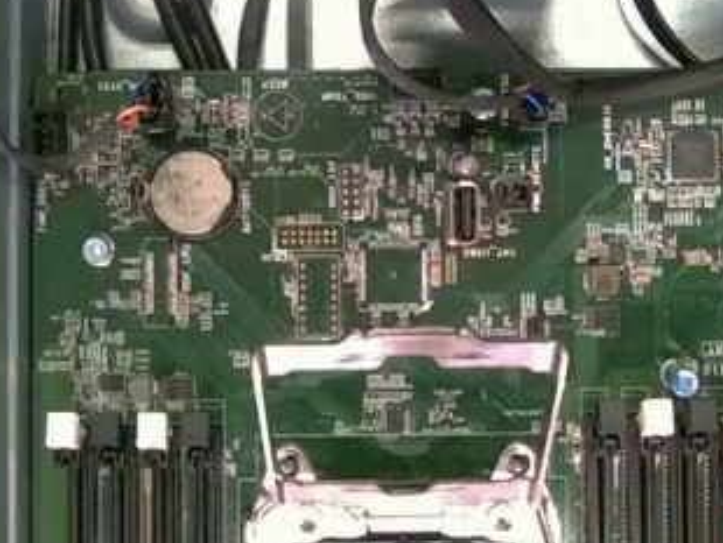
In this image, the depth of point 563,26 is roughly 236 millimeters.
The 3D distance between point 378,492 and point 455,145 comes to 85 millimeters.
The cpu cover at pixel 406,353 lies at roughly 227 millimeters from the camera.
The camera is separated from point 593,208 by 225 millimeters.
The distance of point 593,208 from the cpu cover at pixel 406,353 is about 58 millimeters.
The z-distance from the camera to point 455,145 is 225 millimeters.
